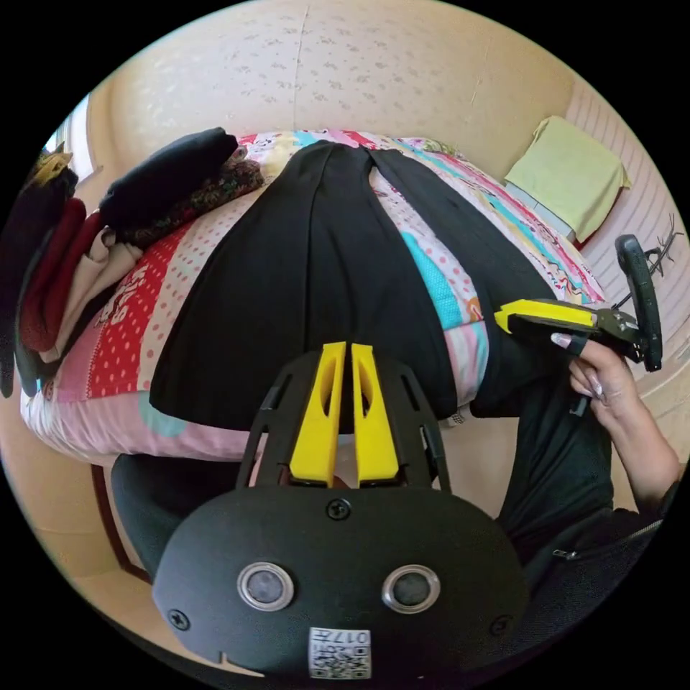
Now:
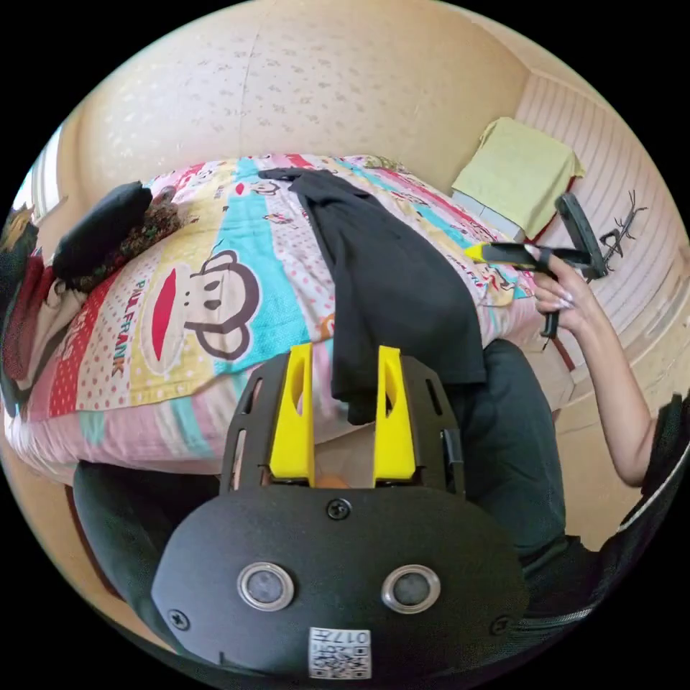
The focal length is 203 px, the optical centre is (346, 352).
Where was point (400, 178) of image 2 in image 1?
[460, 165]
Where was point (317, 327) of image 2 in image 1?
[467, 309]
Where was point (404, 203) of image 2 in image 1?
[477, 193]
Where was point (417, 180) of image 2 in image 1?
[476, 169]
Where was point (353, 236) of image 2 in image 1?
[455, 220]
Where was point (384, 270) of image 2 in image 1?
[496, 261]
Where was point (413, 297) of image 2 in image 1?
[523, 291]
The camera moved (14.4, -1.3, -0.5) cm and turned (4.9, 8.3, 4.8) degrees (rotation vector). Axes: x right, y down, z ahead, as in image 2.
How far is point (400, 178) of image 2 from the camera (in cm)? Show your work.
Same point in image 1: (460, 165)
Lens distortion: too large to triangulate
Depth ≈ 107.8 cm
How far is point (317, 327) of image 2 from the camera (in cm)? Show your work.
Same point in image 1: (467, 309)
Lens distortion: too large to triangulate
Depth ≈ 24.4 cm
